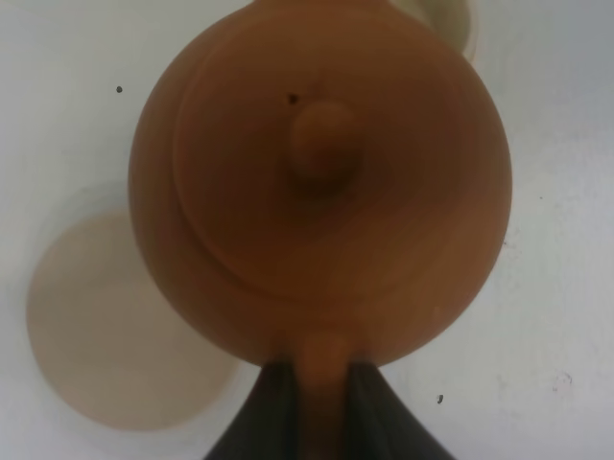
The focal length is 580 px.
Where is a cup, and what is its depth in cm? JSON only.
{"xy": [446, 14], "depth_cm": 24.9}
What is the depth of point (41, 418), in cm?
29.6
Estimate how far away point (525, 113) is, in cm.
24.9
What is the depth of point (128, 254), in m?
0.28
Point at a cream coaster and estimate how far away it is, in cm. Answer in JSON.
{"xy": [116, 327], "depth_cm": 28.4}
